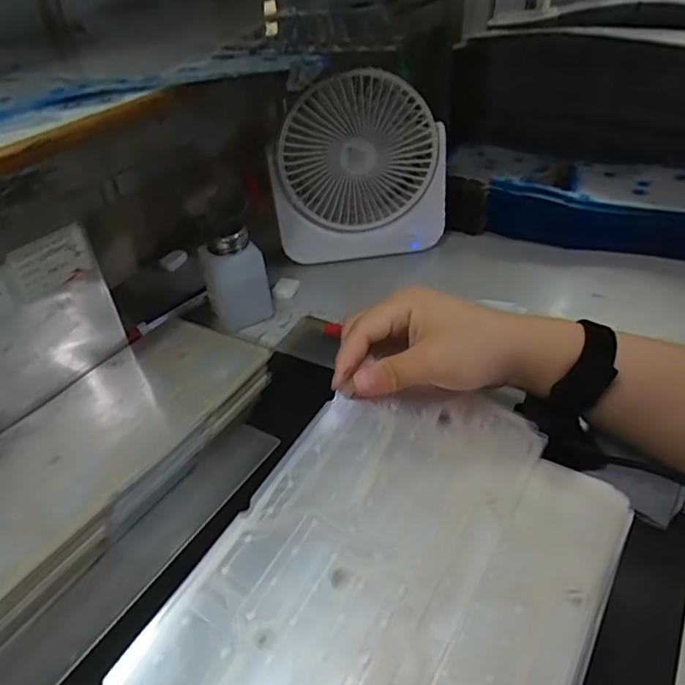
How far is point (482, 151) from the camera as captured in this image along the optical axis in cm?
76.7

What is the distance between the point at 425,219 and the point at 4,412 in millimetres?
455

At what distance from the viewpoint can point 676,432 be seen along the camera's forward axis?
1.146ft

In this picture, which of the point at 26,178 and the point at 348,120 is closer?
the point at 26,178

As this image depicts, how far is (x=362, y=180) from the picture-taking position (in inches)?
23.37

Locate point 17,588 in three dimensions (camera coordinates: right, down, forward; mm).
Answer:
(-186, 141, 312)

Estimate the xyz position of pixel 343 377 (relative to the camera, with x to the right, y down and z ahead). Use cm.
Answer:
(0.1, 2.3, 35.6)

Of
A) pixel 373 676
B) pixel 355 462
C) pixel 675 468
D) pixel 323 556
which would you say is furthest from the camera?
pixel 675 468

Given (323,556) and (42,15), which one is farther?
(42,15)

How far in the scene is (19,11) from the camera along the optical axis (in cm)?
51.6

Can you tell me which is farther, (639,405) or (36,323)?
(36,323)

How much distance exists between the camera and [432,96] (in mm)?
752

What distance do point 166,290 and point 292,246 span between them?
6.23 inches

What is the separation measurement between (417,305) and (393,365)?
0.140 feet

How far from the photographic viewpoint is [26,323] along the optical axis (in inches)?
15.93

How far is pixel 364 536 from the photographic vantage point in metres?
0.302

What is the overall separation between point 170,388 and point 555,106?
575 millimetres

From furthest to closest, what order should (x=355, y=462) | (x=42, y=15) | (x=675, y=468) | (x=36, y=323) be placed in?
(x=42, y=15), (x=36, y=323), (x=675, y=468), (x=355, y=462)

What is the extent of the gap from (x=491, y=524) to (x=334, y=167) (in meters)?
0.405

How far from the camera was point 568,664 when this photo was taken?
0.843ft

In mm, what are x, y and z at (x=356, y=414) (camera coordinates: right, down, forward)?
(9, 46, 349)

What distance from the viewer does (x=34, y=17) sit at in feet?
1.719

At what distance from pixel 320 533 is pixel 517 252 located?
18.36 inches
